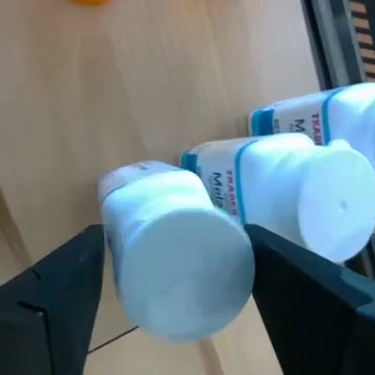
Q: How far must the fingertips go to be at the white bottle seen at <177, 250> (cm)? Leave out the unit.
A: 2.1
